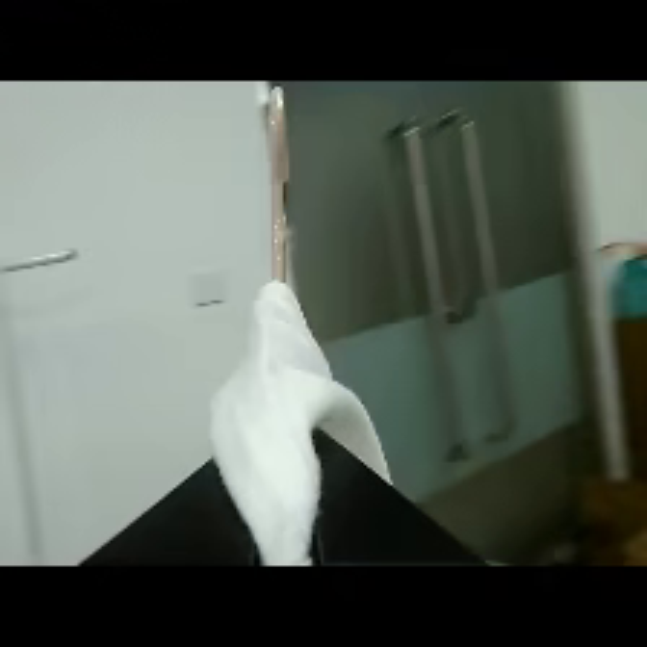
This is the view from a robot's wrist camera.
**Question:** I'm checking: point (x=327, y=163) further than 73 cm from the camera?
**Answer:** yes

**Question:** Which of these is closer to the viewer: point (x=232, y=180) or point (x=452, y=495)?
**Answer:** point (x=232, y=180)

**Question:** Measured from the camera, is point (x=426, y=218) farther than point (x=93, y=365)?
**Answer:** yes

**Question:** What's the depth of point (x=376, y=203) in this frame in cm? Number only.
**Answer:** 164

**Question:** depth of point (x=434, y=469)
[cm] Number only.
**Answer:** 184

**Question:** Measure point (x=327, y=163) to point (x=434, y=469), straight line. [cm] Number only.
**Answer:** 88

